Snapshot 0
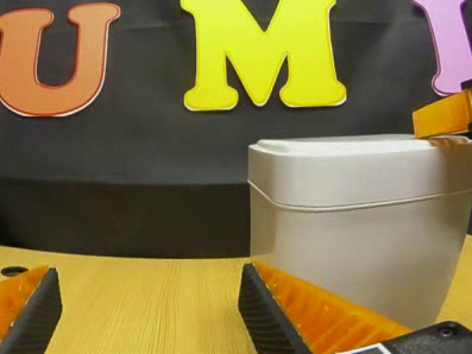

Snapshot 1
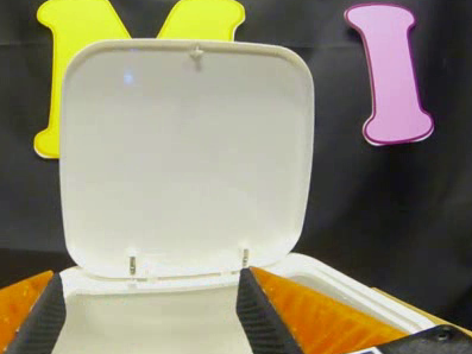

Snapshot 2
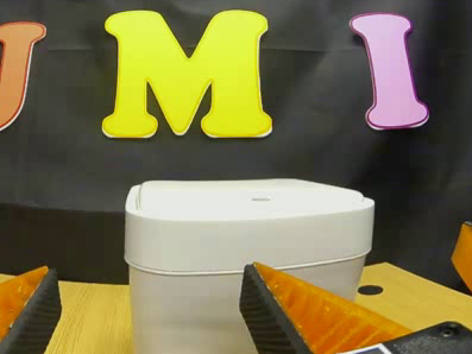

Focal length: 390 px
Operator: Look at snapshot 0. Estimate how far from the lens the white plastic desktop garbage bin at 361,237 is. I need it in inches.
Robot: Estimated at 10.6 inches.
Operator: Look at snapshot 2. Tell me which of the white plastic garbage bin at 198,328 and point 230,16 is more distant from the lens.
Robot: Point 230,16, it's more distant.
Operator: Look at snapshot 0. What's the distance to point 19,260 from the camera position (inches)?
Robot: That's 23.7 inches.
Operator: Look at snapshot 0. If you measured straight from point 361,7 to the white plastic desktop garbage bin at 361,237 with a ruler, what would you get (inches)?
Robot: About 25.5 inches apart.
